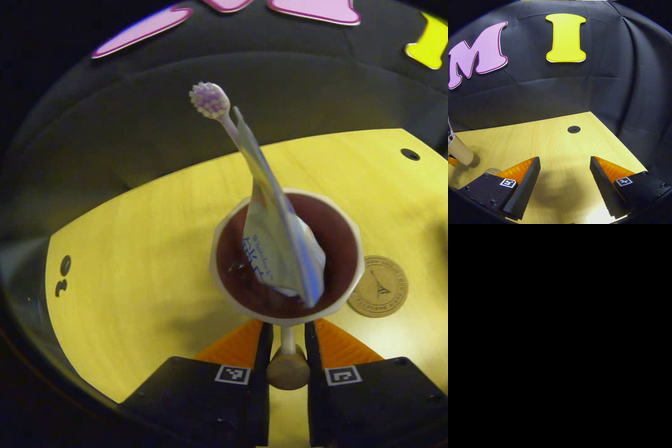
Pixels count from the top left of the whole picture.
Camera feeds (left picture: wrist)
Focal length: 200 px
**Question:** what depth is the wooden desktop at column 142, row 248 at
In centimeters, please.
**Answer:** ~31.2 centimeters

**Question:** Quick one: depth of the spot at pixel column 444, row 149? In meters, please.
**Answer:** ~0.334 meters

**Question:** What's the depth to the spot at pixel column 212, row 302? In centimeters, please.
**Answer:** ~23.2 centimeters

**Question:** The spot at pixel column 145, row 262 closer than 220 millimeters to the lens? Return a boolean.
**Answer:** False

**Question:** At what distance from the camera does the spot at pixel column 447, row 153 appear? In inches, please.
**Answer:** ~13.1 inches

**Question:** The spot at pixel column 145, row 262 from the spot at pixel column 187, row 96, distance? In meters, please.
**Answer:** ~0.285 meters

